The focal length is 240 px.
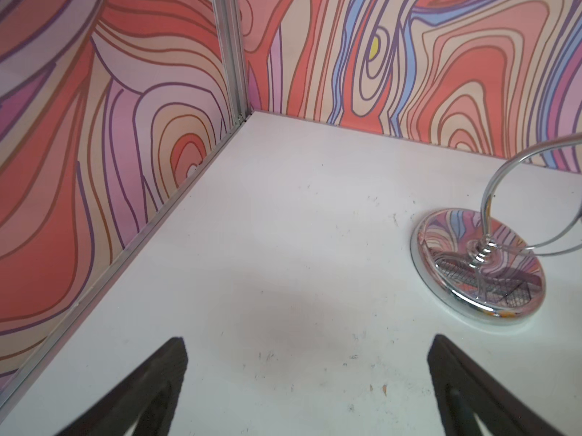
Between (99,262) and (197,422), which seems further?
(99,262)

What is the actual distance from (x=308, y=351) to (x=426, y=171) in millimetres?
343

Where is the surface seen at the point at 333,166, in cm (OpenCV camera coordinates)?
(7.5, -8.5, 42.3)

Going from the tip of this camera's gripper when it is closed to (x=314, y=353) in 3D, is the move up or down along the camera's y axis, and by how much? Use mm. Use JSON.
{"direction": "down", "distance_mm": 75}

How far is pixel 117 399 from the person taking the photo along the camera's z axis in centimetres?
7.0

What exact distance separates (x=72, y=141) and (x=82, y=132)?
0.015 meters

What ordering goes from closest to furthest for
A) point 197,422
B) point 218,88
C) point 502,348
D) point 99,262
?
1. point 197,422
2. point 502,348
3. point 99,262
4. point 218,88

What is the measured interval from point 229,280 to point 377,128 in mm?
425

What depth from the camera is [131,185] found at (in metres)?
0.363

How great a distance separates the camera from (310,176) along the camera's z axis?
40.4 cm

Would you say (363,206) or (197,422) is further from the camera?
(363,206)

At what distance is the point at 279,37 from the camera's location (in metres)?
0.464

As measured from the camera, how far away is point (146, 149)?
0.374m

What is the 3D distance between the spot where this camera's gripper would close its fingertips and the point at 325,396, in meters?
0.162

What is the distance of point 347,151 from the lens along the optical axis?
17.69 inches

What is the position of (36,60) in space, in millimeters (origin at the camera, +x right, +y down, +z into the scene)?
(-234, -136, 236)

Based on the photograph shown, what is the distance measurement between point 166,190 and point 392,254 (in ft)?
1.236

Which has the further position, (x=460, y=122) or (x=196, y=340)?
(x=460, y=122)

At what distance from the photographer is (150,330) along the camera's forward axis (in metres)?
0.257

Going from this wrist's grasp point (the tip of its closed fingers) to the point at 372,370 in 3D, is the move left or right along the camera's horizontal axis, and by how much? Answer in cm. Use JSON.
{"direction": "right", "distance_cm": 7.4}

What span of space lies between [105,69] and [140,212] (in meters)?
0.181

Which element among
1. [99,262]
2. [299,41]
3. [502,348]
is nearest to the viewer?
[502,348]

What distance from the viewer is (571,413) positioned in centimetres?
20.5

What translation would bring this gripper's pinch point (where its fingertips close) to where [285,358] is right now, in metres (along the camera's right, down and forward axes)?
(-0.009, 0.078, 0.144)

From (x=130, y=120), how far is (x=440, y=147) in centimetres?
52.3

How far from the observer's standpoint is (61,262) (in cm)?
29.8

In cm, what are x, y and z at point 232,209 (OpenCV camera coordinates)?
(-8.4, -1.1, 36.0)
